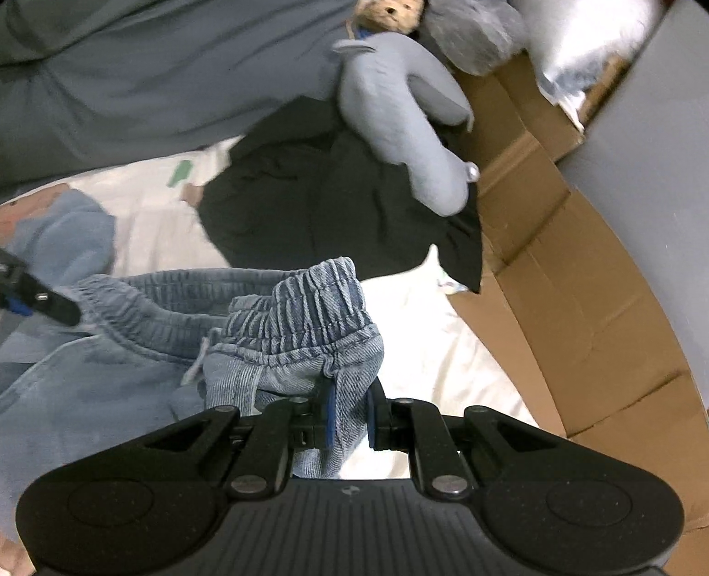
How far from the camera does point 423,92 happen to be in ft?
1.50

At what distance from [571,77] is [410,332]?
40.6 cm

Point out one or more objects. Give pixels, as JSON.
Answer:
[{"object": "jeans", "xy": [306, 324]}]

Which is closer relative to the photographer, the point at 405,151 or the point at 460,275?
the point at 405,151

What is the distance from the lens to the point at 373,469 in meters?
0.29

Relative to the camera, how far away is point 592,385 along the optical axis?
0.36 meters

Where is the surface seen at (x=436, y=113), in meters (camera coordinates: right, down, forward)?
(0.133, -0.284, 0.491)

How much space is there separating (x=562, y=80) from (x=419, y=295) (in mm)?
357

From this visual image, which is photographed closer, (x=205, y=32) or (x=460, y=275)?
(x=205, y=32)

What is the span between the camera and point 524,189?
1.462 ft

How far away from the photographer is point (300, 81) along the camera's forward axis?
38.2 centimetres

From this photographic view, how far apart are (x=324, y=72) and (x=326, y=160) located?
0.14 m

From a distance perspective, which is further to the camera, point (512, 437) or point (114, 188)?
point (114, 188)

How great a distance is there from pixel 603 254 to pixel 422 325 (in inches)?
10.30

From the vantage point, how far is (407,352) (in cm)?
37.9

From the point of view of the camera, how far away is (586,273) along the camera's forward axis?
377 millimetres

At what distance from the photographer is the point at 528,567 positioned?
0.102ft

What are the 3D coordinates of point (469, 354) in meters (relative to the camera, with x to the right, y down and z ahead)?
(0.147, 0.084, 0.414)
